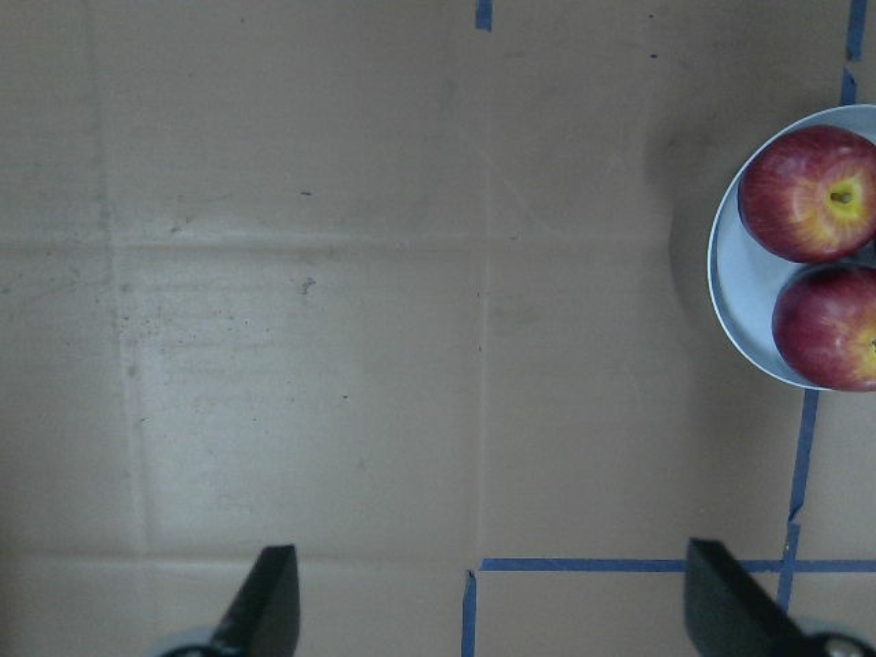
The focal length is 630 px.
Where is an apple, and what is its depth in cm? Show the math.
Position in the image: (808, 190)
Opposite edges: (806, 127), (806, 262)
Apparent size = 262 − 127 = 135 px
Physical size ≈ 7.6 cm
Depth = focal length × physical size ÷ apparent size = 630 × 7.6 ÷ 135 = 35.5 cm
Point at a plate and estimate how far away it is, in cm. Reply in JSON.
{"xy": [749, 277], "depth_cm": 41.4}
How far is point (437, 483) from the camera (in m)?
0.455
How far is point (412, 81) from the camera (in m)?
0.403
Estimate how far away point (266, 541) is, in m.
0.464
